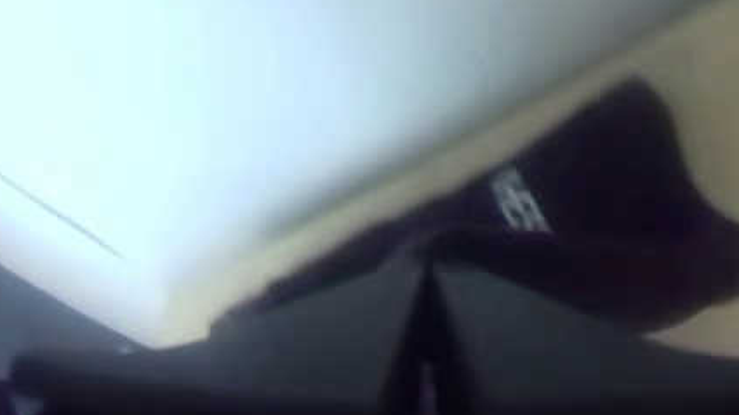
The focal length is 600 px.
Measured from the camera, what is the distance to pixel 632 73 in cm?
49.4

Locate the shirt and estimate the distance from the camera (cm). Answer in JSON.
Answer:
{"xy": [623, 177], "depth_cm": 41.1}

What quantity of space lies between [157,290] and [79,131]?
0.620 meters

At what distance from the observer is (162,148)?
102.6 centimetres

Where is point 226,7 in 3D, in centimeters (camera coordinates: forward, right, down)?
(75.4, -19.6, -26.1)

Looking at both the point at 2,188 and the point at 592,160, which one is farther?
the point at 2,188

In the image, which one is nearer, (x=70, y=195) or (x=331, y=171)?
(x=331, y=171)

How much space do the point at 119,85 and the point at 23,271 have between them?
1088mm

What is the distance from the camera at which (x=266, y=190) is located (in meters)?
1.079

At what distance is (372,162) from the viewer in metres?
0.976

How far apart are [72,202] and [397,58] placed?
0.866m

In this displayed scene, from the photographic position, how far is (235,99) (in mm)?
897

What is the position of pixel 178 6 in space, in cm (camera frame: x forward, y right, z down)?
(76.0, -26.9, -26.7)

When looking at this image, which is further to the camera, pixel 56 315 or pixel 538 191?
pixel 56 315

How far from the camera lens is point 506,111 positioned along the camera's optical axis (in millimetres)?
846

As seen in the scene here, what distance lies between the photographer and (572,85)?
546 mm

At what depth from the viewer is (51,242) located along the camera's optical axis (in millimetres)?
1428

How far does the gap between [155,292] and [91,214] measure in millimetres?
352
